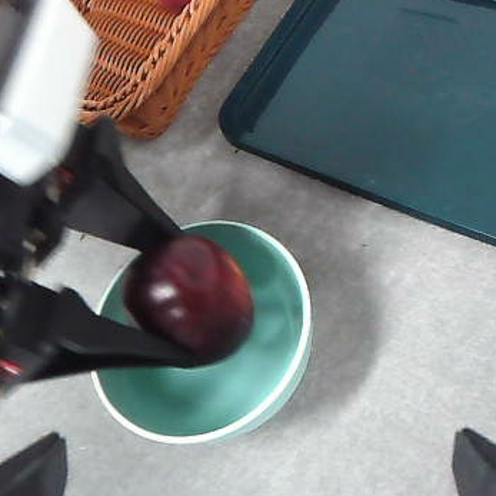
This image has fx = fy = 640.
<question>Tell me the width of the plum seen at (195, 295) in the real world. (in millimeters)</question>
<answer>approx. 62 millimeters</answer>
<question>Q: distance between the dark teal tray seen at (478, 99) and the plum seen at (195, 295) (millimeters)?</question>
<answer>approx. 221 millimeters</answer>
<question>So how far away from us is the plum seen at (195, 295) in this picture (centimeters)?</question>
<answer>approx. 29 centimeters</answer>
